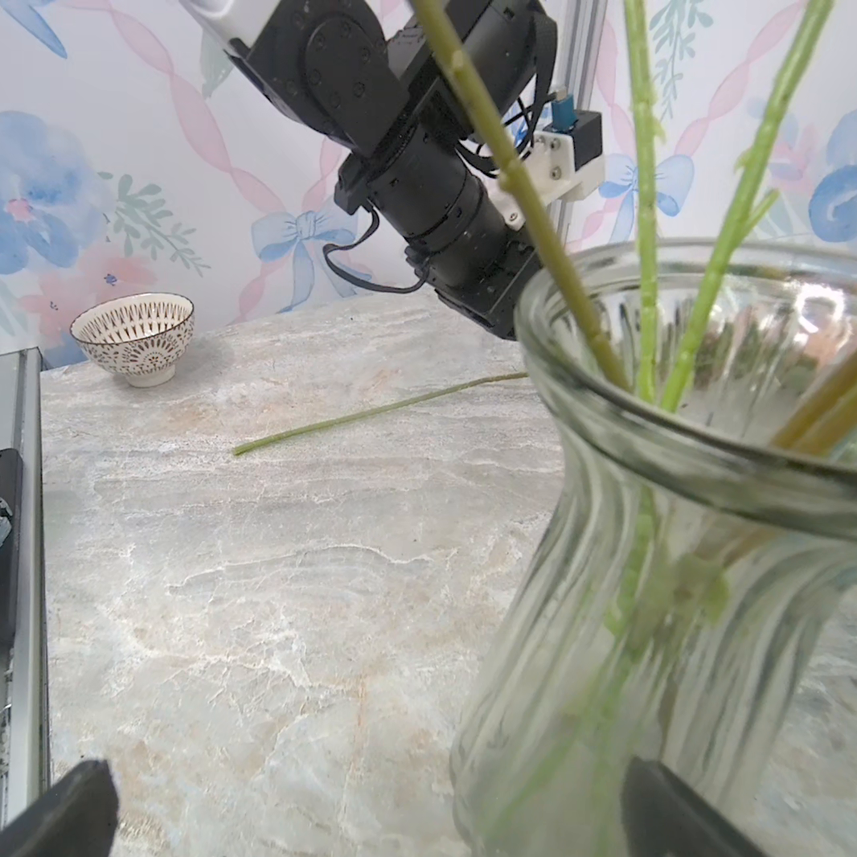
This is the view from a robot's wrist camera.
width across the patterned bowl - 0.109 meters
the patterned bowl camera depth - 0.491 meters
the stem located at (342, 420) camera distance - 0.478 meters
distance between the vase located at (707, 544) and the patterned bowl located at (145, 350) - 0.487 meters
